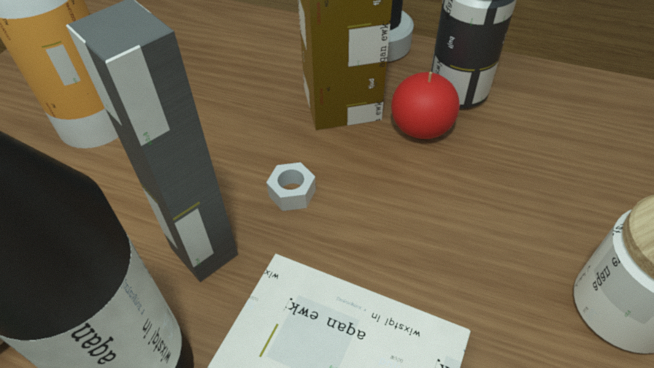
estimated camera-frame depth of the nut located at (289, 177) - 48.2cm
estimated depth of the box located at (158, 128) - 29.8cm
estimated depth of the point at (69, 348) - 25.0cm
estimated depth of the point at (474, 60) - 49.6cm
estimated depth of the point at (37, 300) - 21.5cm
